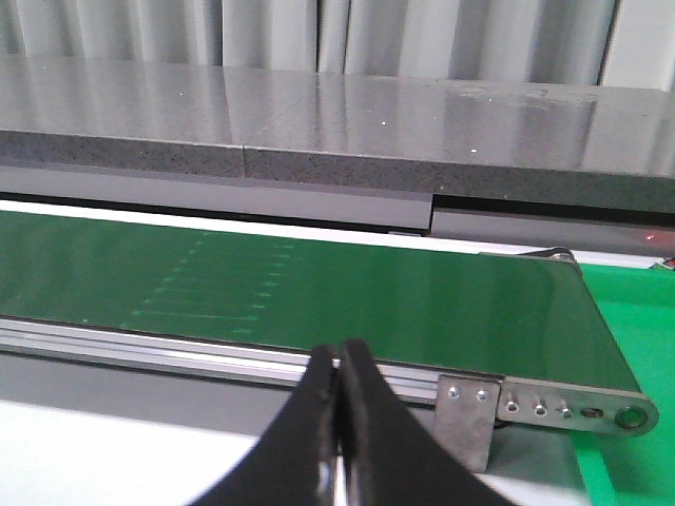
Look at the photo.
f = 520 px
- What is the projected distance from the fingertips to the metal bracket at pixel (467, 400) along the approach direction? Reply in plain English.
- The fingertips would draw level with the metal bracket at pixel (467, 400) after a forward move of 14.7 centimeters.
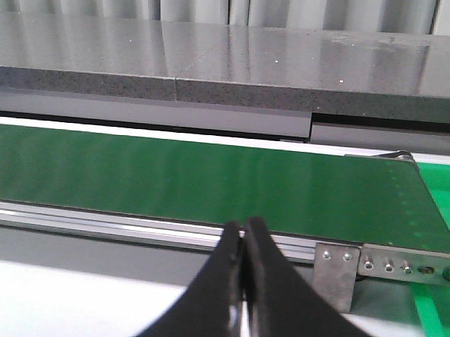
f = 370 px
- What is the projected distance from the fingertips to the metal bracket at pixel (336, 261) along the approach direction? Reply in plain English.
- The fingertips would draw level with the metal bracket at pixel (336, 261) after a forward move of 14.7 centimeters.
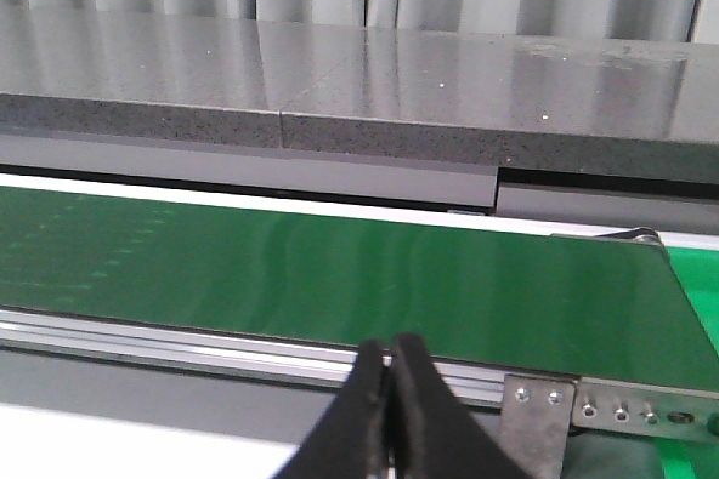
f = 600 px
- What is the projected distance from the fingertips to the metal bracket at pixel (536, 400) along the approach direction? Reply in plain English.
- The fingertips would draw level with the metal bracket at pixel (536, 400) after a forward move of 14.8 centimeters.
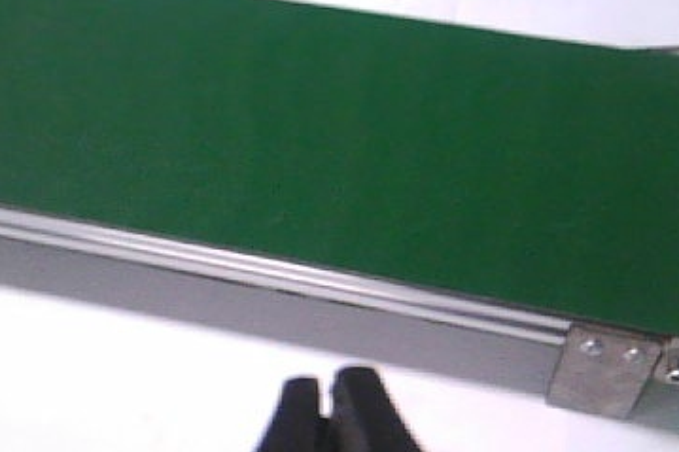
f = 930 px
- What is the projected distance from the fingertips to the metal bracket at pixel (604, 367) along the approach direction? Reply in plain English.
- The fingertips would draw level with the metal bracket at pixel (604, 367) after a forward move of 21.8 centimeters.
